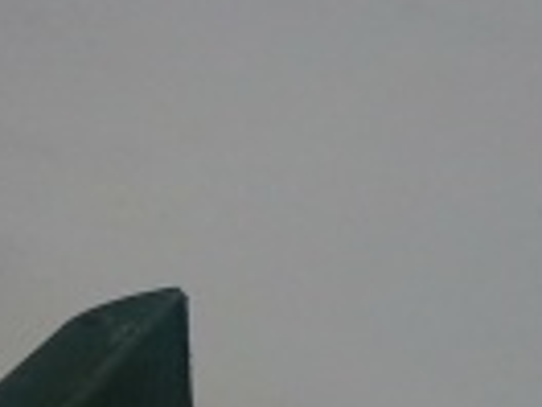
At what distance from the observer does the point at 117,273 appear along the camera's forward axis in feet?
0.838

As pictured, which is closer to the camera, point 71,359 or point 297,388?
point 71,359

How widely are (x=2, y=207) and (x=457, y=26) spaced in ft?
0.519

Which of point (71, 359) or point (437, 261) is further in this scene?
point (437, 261)

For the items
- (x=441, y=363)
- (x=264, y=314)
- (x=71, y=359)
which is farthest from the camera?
(x=264, y=314)

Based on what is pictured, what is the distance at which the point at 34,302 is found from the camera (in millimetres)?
254

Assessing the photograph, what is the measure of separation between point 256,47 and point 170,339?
24.4 centimetres

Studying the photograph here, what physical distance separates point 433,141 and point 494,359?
0.084 meters

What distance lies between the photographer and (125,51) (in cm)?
33.8

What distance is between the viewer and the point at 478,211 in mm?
243

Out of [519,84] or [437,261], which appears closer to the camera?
[437,261]

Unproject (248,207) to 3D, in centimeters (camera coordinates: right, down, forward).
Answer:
(-0.5, 0.1, 26.4)

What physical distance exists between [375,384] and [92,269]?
91 mm

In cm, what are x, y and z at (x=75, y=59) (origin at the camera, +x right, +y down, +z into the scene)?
(-6.6, -5.0, 34.1)

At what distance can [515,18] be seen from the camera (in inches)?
12.11

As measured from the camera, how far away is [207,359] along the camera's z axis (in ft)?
0.744

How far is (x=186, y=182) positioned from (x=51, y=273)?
1.83 inches

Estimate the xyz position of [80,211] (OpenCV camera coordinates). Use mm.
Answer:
(-54, 3, 278)

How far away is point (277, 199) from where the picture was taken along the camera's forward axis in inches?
10.40

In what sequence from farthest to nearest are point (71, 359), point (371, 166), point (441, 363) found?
point (371, 166), point (441, 363), point (71, 359)

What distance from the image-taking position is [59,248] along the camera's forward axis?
0.879 feet

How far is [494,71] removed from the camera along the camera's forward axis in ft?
0.945

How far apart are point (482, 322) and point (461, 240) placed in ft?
0.095
